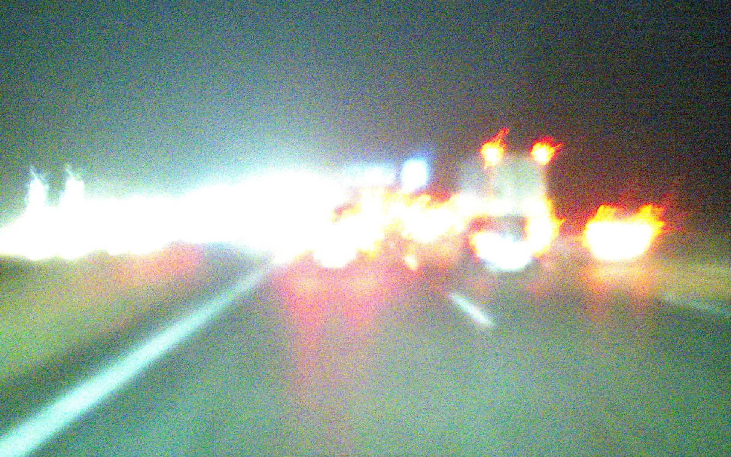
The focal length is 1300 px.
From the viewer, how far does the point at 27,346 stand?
1218 cm

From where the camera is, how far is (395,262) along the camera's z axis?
28.8m

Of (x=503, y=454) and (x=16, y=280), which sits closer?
(x=503, y=454)

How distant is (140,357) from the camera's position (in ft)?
43.2

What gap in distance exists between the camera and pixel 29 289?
12.9 meters

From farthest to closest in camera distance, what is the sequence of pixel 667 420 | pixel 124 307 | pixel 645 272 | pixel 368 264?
pixel 645 272 > pixel 368 264 > pixel 124 307 > pixel 667 420

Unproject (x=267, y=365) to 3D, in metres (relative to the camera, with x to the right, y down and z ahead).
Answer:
(-0.92, 1.35, 12.54)

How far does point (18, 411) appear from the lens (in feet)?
32.2

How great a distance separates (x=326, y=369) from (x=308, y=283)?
53.5 feet

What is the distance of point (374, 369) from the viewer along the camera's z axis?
12.5 m

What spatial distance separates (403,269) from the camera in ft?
94.7

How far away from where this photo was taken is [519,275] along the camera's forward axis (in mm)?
27649

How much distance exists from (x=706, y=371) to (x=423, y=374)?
2665mm

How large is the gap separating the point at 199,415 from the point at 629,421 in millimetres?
3143

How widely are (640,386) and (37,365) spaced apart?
5499 millimetres

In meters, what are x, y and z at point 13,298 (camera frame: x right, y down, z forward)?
(-3.28, 0.70, 12.23)

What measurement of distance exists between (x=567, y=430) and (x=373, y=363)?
13.1 ft

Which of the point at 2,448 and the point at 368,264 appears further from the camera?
the point at 368,264

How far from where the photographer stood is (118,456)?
26.5 ft

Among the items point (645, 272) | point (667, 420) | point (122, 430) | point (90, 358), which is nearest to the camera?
point (122, 430)

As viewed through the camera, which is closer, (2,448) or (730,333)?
(2,448)

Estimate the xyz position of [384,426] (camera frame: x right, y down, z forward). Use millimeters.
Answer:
(145, 1351, 8764)

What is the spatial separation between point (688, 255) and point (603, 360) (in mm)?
22551
